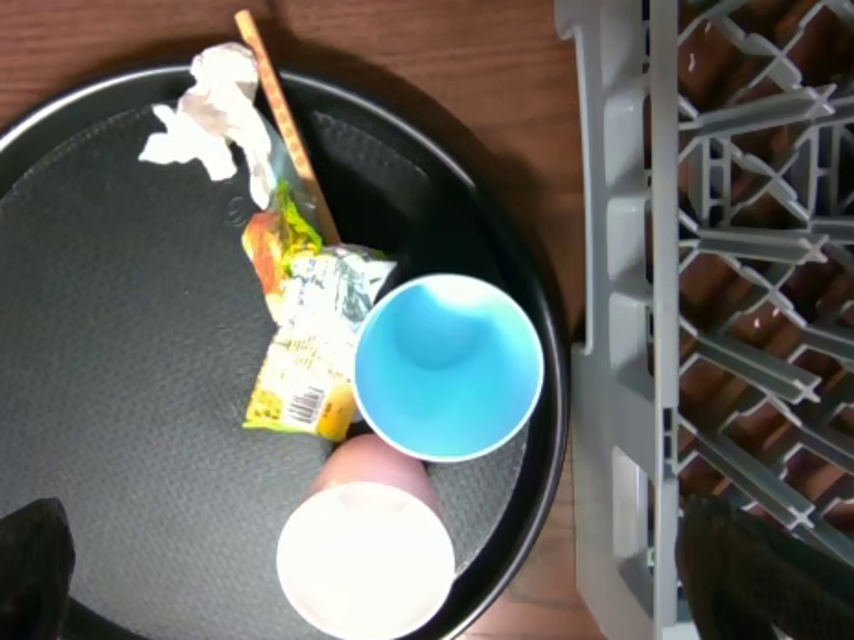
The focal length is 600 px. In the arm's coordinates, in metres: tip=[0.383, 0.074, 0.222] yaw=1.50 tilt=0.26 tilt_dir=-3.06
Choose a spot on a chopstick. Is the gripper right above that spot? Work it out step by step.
Chopstick: pixel (271, 81)
Spot straight below the gripper: (393, 330)
Error right in the image ≈ -0.057 m
Error up in the image ≈ 0.115 m
Image right, in the arm's axes = (cos(yaw), sin(yaw)) = (cos(1.50), sin(1.50)) = (0.071, 0.997)
Image up, in the arm's axes = (-sin(yaw), cos(yaw)) = (-0.997, 0.071)
Move = error right · image right + error up · image up = -0.057 · (0.071, 0.997) + 0.115 · (-0.997, 0.071) = (-0.119, -0.049) m
New position = tip + move = (0.383, 0.074) + (-0.119, -0.049) = (0.264, 0.025) m
Distance to move = √((-0.119)² + (-0.049)²) = 0.129 m
Lined up (within 0.02 m)? 0.129 ≥ 0.02, so no
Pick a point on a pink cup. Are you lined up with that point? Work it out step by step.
Pink cup: pixel (365, 545)
Spot straight below the gripper: (393, 330)
Error right in the image ≈ -0.011 m
Error up in the image ≈ -0.085 m
Image right, in the arm's axes = (cos(yaw), sin(yaw)) = (cos(1.50), sin(1.50)) = (0.071, 0.997)
Image up, in the arm's axes = (-sin(yaw), cos(yaw)) = (-0.997, 0.071)
Move = error right · image right + error up · image up = -0.011 · (0.071, 0.997) + (-0.085) · (-0.997, 0.071) = (0.084, -0.017) m
New position = tip + move = (0.383, 0.074) + (0.084, -0.017) = (0.467, 0.057) m
Distance to move = √(0.084² + (-0.017)²) = 0.086 m
Lined up (within 0.02 m)? 0.086 ≥ 0.02, so no
